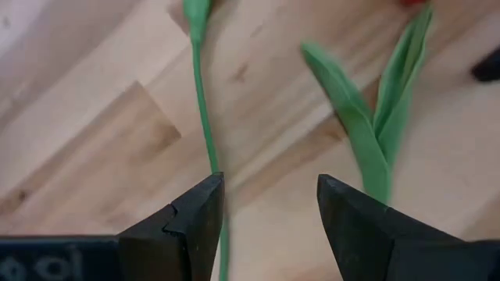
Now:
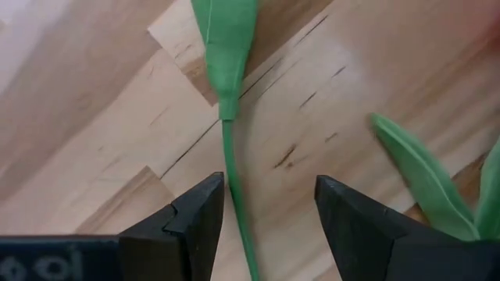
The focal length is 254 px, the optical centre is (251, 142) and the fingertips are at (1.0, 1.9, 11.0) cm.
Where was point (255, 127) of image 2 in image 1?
[217, 53]
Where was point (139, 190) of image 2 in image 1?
[129, 100]
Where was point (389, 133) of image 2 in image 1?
[316, 58]
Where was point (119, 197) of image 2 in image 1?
[114, 105]
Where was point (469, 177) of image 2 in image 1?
[373, 88]
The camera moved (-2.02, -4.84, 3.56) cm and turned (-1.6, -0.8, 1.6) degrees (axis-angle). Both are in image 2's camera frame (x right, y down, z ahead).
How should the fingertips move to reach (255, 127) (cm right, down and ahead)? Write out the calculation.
Match in image 1: (217, 53)
Lens distortion: small
With the camera's turn undone = (217, 53) rotated by (1.6, 0.8, -1.6) degrees = (218, 46)
Parallax in y = 46 - 127 = -81 px
Pixels from centre = 46 - 142 = -96 px
Depth = (focal length * move down - pixels from centre * move ahead) / parallax = (254 * (-4.84) - (-96) * 3.56) / (-81) = (-1229.36 - (-341.76)) / (-81) = -887.6 / (-81) = 11.0 cm
Right of the camera = (x - centre x) * depth / focal length = (255 - 251) * 11.0 / 254 = 0.2 cm
Down from the camera = (y - centre y) * depth / focal length = (127 - 142) * 11.0 / 254 = -0.6 cm
From the fingertips = (right, down, depth) - fingertips = (0.2, -0.6, 11.0) - (1.0, 1.9, 11.0) = (-0.8, -2.5, 0.0) cm
Between the fingers? no
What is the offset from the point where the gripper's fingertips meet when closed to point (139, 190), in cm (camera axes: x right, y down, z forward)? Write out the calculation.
Match in image 1: (129, 100)
Lens distortion: small
With the camera's turn undone = (129, 100) rotated by (1.6, 0.8, -1.6) degrees = (132, 96)
Parallax in y = 96 - 190 = -94 px
Pixels from centre = 96 - 142 = -46 px
Depth = (focal length * move down - pixels from centre * move ahead) / parallax = (254 * (-4.84) - (-46) * 3.56) / (-94) = (-1229.36 - (-163.76)) / (-94) = -1065.6 / (-94) = 11.3 cm
Right of the camera = (x - centre x) * depth / focal length = (139 - 251) * 11.3 / 254 = -5.0 cm
Down from the camera = (y - centre y) * depth / focal length = (190 - 142) * 11.3 / 254 = 2.1 cm
From the fingertips = (right, down, depth) - fingertips = (-5.0, 2.1, 11.3) - (1.0, 1.9, 11.0) = (-6.0, 0.2, 0.3) cm
Between the fingers? no
